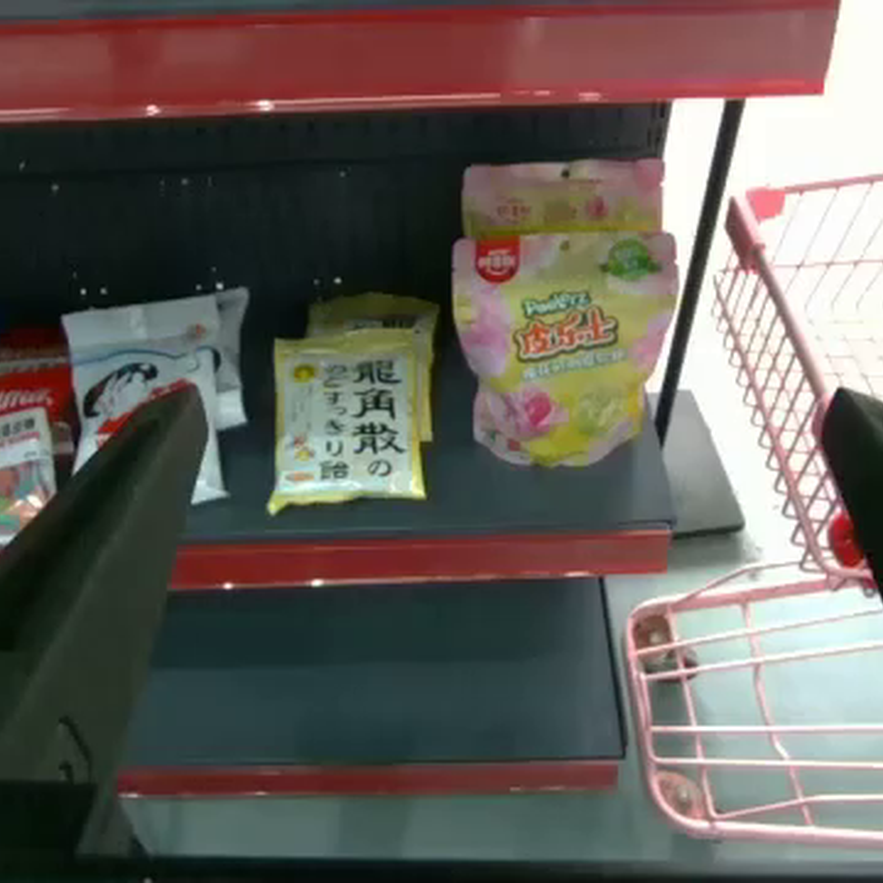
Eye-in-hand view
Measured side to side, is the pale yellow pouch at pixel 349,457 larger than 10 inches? No
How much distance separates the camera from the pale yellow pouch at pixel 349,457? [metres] 0.681
